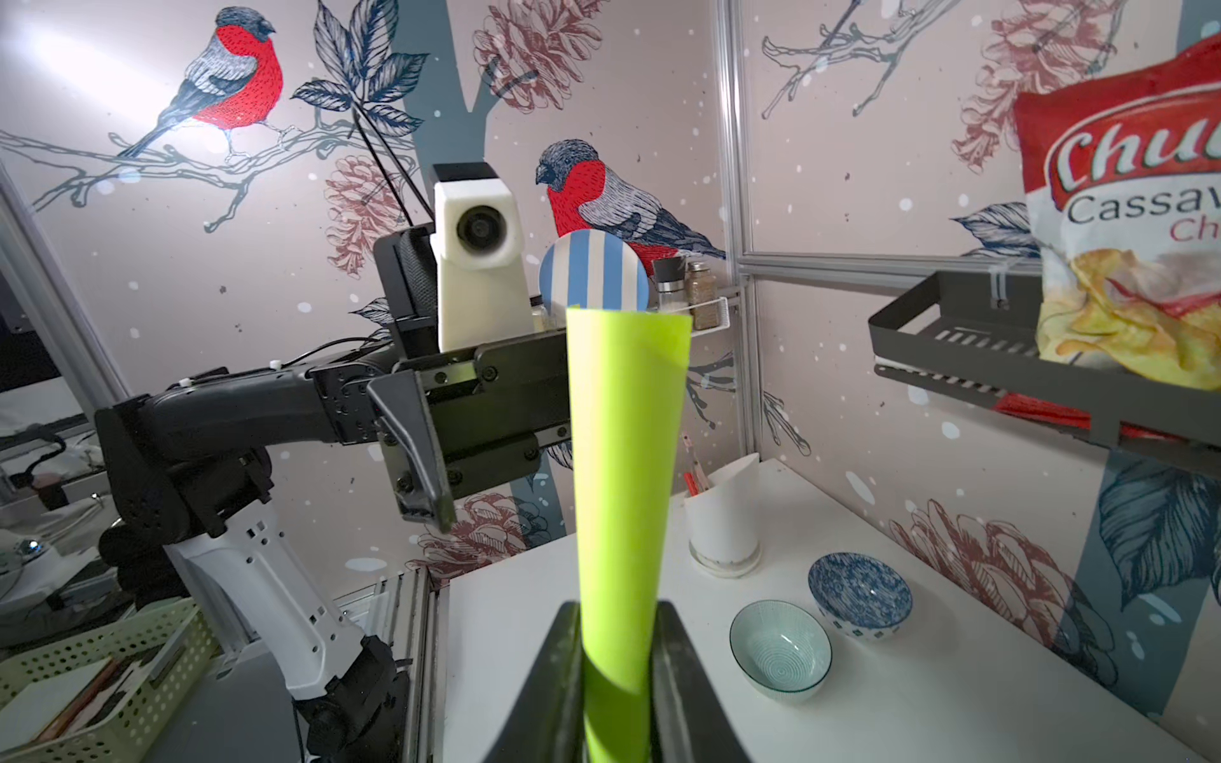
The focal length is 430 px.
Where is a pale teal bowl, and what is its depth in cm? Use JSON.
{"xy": [781, 652], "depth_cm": 52.7}
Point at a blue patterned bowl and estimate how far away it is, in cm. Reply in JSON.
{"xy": [859, 594], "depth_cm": 59.4}
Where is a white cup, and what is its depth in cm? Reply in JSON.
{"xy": [724, 523], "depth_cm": 64.1}
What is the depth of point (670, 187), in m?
0.813
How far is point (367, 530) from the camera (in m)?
0.774
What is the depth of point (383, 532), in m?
0.784
